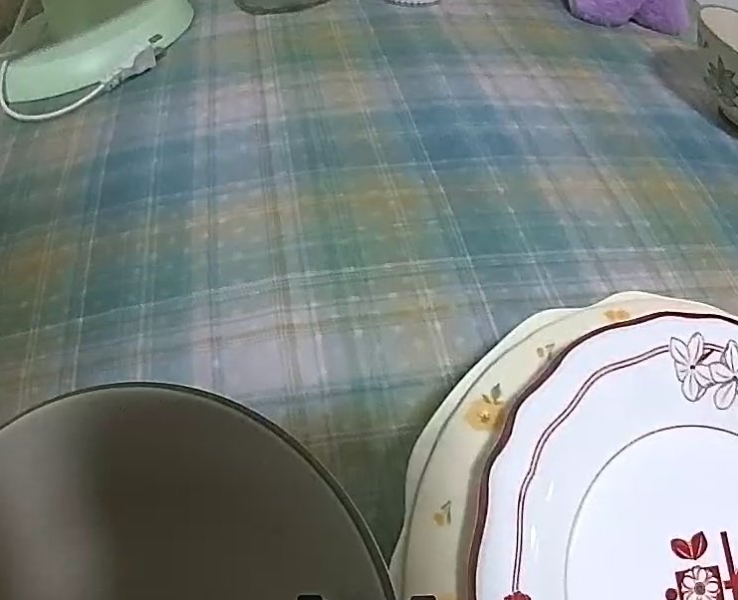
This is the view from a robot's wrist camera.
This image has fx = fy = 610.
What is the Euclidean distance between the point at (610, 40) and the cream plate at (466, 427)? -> Approx. 0.404 meters.
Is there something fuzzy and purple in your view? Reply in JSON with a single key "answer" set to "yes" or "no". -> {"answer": "yes"}
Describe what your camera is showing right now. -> A table covered with a plaid cloth in blue, green and yellow holds stacked floral plates at the lower right, a dark grey round object at the lower left, and a pale green object with a white cable, a fuzzy purple item and a patterned cup or bowl towards the back.
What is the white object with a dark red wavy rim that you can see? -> It is a plate decorated with flowers.
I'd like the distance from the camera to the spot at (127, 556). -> Approx. 0.138 meters.
